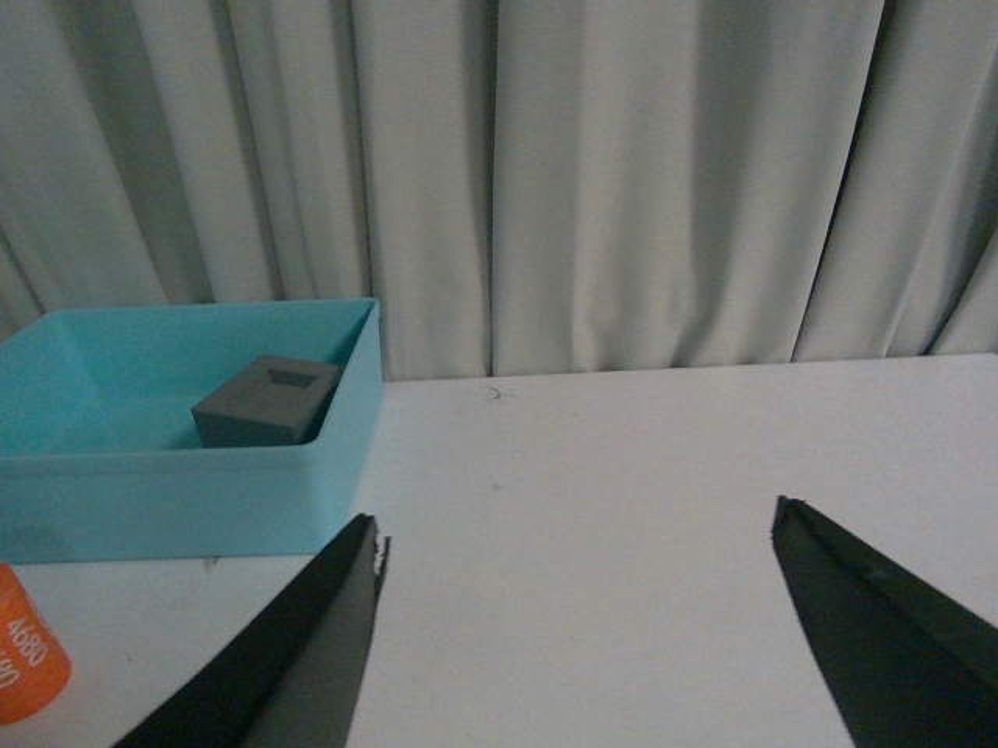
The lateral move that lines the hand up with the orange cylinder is 26.5 cm to the left.
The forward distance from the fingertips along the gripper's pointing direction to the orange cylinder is 13.9 cm.
